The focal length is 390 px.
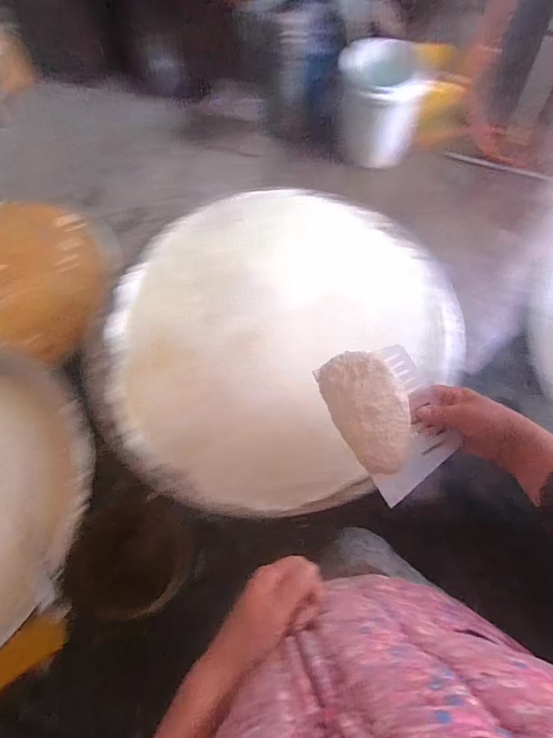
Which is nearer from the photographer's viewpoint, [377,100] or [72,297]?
[72,297]

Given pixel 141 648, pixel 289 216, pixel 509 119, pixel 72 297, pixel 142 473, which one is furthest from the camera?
pixel 509 119

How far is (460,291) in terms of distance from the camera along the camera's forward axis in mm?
1764

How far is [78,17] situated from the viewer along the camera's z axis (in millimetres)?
1804

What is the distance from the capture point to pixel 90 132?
214.1cm

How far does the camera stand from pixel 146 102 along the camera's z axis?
2036mm

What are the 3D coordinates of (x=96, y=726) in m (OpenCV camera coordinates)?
(-0.371, 0.735, 0.803)

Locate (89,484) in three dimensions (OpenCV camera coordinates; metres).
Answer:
(-0.303, 0.188, 0.633)

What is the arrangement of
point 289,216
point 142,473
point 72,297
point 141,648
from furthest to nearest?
1. point 72,297
2. point 141,648
3. point 289,216
4. point 142,473

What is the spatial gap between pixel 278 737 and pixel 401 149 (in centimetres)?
209.9

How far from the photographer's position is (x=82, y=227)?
104.3cm

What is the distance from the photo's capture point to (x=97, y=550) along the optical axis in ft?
3.007

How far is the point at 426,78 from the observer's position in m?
1.642

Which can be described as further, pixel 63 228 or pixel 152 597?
pixel 63 228

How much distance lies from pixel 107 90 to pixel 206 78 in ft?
1.826

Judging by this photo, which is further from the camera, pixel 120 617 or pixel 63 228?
pixel 63 228

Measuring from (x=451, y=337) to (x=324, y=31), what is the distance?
163.2 cm

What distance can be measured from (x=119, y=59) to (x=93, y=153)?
19.62 inches

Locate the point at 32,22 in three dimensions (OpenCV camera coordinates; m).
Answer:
(-1.130, -1.606, 1.809)

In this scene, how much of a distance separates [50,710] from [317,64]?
230.6 cm

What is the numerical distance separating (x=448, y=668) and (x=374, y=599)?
125 millimetres

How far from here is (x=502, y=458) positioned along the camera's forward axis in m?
0.435

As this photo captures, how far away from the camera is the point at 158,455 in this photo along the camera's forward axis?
59.8 centimetres
